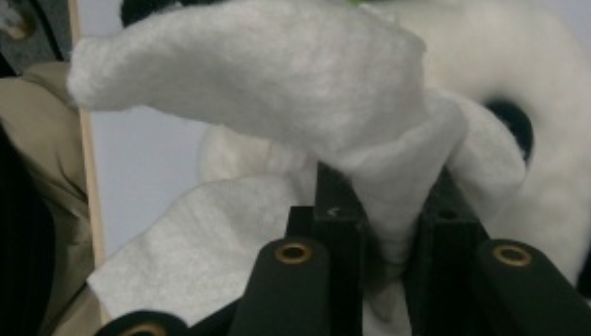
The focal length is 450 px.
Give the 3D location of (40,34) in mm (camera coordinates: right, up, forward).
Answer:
(-636, 337, 1153)

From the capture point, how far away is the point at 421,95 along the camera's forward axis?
0.074 metres

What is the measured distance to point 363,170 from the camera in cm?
7.5

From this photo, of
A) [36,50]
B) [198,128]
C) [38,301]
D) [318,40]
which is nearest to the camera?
[318,40]

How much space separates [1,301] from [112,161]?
0.145 metres

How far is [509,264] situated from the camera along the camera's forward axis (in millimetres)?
65

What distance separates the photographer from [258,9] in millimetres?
68

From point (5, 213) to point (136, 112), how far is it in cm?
14.3

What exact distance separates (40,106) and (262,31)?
0.352 meters

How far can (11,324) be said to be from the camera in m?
0.301

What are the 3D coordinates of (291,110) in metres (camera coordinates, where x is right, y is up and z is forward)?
(-0.001, 0.010, 0.074)

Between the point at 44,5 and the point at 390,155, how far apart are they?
136.2 cm

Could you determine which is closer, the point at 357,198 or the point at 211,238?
the point at 357,198

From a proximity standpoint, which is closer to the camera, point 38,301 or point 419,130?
point 419,130

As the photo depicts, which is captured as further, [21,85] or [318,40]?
[21,85]

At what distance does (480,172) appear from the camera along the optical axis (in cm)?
9.3

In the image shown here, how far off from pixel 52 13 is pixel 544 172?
1.326 meters

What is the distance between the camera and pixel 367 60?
68 millimetres

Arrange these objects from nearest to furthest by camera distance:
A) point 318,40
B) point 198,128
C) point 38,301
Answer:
point 318,40 → point 198,128 → point 38,301

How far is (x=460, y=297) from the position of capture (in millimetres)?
75

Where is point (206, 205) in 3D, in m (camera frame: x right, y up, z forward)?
(-0.023, -0.010, 0.120)

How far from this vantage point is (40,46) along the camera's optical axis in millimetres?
1136
